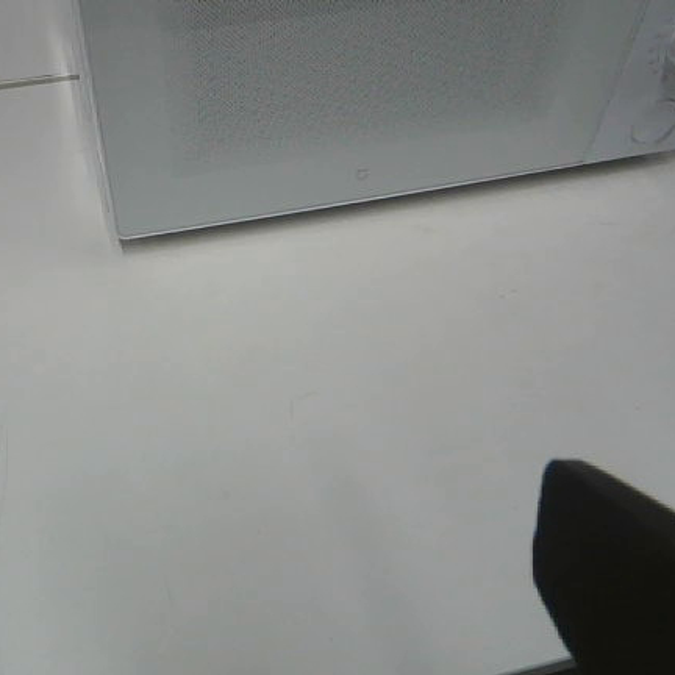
In the tool frame, the up-or-down offset from the tool line to the microwave at (358, 111) is 3.4 centimeters up.
Compared with the jaws, the microwave at (358, 111) is off to the right.
The microwave at (358, 111) lies at roughly 49.0 centimeters from the camera.
